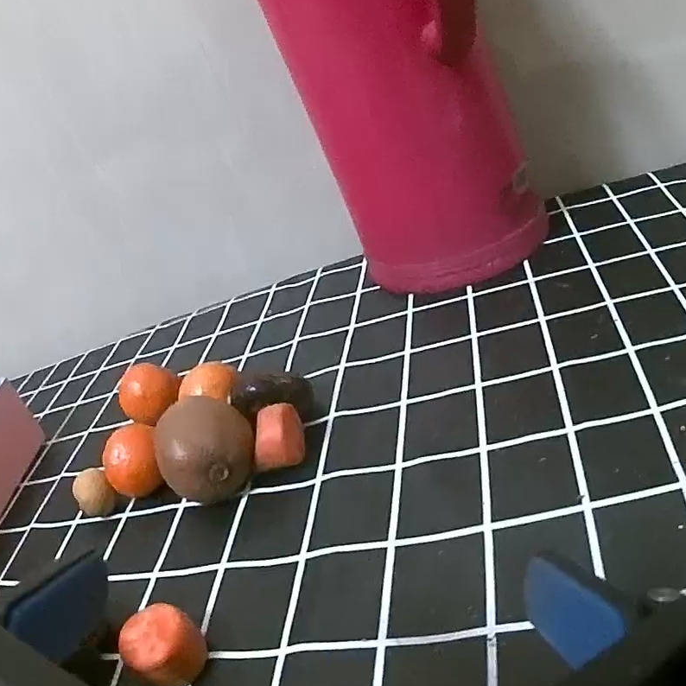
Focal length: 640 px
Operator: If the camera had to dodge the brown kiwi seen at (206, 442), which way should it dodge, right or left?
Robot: Right
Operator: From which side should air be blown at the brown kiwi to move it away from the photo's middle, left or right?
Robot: Right
